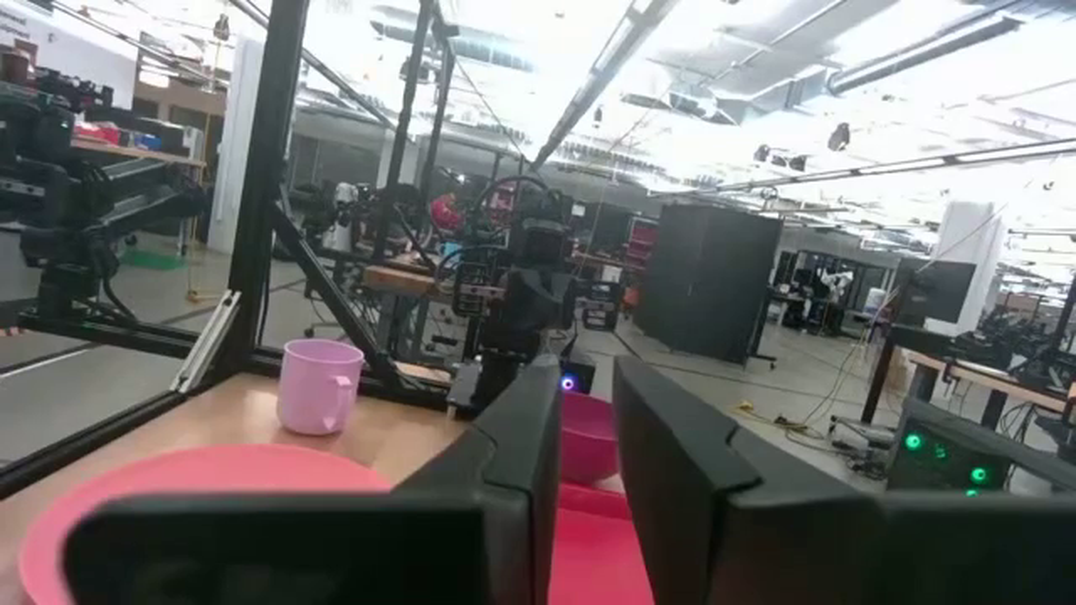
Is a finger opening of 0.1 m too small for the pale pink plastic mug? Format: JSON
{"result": false}
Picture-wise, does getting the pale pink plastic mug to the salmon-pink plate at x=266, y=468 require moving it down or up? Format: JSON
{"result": "down"}
